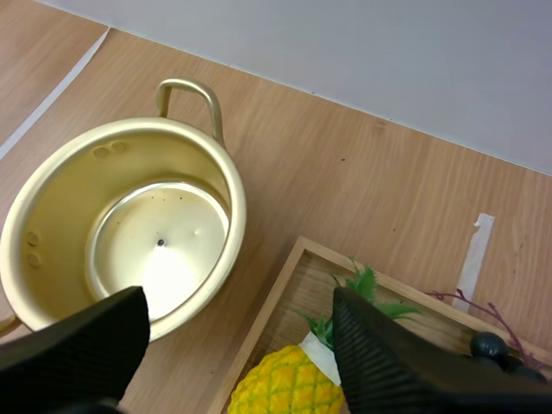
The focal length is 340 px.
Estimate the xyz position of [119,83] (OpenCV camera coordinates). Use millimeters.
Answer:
(-176, -141, 367)

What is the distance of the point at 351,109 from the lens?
0.329 metres

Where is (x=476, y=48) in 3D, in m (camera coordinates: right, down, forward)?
(0.133, -0.109, 0.222)

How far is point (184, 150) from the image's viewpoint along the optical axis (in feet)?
0.864

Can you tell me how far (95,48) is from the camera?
391 millimetres

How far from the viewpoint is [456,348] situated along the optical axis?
0.233 metres

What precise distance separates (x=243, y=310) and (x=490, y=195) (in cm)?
22.9

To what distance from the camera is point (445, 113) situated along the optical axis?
0.930ft

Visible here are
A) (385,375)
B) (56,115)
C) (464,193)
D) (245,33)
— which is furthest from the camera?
(56,115)

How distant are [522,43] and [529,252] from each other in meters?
0.156

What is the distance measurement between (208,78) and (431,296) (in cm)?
30.4

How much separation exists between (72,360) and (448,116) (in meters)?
0.306

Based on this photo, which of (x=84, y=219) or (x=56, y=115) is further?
(x=56, y=115)

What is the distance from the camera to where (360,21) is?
24.5 centimetres

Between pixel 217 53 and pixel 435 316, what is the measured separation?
326mm

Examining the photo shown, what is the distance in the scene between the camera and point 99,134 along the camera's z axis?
251 millimetres

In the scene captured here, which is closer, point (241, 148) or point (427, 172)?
point (427, 172)

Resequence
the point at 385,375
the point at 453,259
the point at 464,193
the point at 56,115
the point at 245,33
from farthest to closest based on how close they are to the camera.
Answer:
the point at 56,115 → the point at 245,33 → the point at 464,193 → the point at 453,259 → the point at 385,375

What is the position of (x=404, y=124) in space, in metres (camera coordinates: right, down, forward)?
(0.121, -0.082, 0.318)

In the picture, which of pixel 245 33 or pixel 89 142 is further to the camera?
pixel 245 33

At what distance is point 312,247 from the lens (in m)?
0.254

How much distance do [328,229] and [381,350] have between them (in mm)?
212

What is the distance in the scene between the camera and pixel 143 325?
0.358ft
